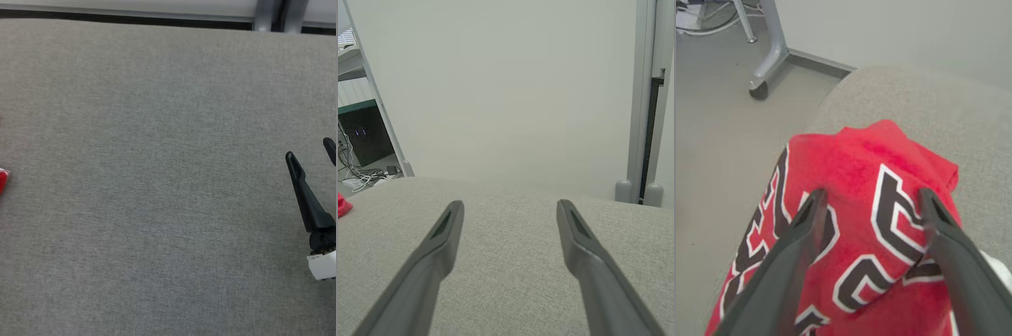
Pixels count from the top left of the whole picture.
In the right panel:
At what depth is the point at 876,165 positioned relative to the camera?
106 millimetres

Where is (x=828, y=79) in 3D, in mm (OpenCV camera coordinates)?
(-53, -326, 870)

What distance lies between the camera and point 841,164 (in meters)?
0.11

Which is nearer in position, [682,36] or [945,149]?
[945,149]

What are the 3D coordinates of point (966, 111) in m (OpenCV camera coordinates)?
(0.158, -0.073, 0.278)

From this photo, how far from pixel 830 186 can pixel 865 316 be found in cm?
6.1

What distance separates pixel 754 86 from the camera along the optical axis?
788 millimetres

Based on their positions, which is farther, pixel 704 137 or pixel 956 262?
pixel 704 137

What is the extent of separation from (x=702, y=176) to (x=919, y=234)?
72.6cm

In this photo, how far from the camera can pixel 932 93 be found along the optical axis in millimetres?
300

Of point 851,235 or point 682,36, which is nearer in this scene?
point 851,235

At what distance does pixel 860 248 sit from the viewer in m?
0.10

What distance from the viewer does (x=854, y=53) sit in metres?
0.73

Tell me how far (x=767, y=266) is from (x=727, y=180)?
0.67 meters

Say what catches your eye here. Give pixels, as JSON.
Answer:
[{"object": "garment", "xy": [868, 154]}]

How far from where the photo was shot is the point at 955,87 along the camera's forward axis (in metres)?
0.31

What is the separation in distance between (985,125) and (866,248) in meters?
0.25

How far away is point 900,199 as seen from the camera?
0.319 feet
